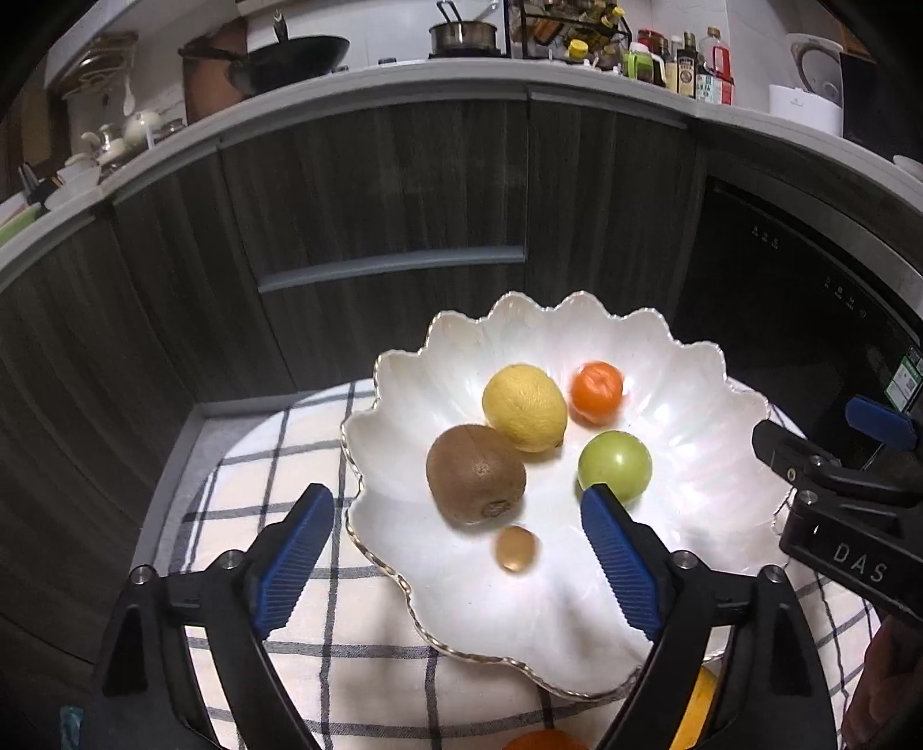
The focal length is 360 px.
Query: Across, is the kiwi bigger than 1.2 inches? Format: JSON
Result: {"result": true}
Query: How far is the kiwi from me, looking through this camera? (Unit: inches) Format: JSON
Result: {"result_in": 7.4}
